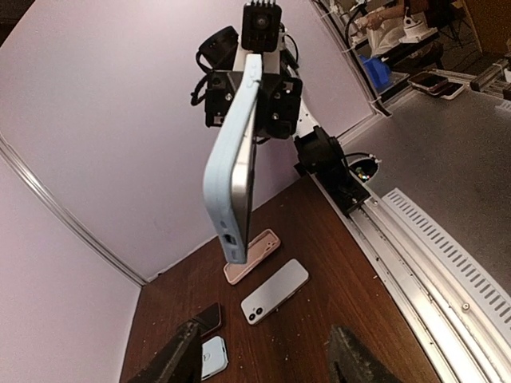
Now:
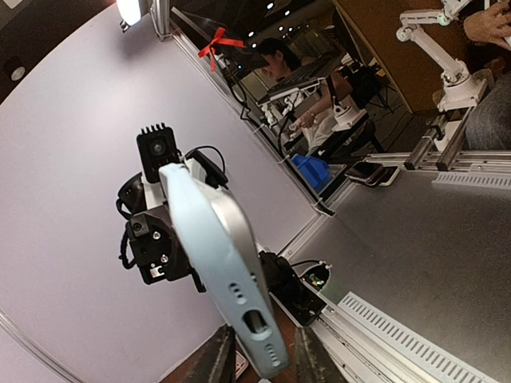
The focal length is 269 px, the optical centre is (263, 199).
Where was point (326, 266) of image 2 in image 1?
[376, 161]
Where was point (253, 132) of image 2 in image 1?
[321, 17]
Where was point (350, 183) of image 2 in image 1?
[411, 91]
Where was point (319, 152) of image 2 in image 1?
[382, 59]
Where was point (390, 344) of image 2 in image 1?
[428, 245]
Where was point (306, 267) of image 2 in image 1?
[355, 159]
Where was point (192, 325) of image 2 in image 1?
hidden
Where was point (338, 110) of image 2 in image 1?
[408, 22]
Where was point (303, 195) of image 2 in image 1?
[362, 90]
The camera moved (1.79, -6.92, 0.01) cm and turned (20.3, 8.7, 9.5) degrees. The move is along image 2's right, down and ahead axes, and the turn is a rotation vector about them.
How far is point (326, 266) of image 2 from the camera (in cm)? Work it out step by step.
Match in image 1: (376, 161)
Lens distortion: too large to triangulate
Depth by eye ~ 61.2 cm
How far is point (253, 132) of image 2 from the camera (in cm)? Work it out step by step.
Match in image 1: (321, 17)
Lens distortion: too large to triangulate
Depth by eye ~ 74.7 cm
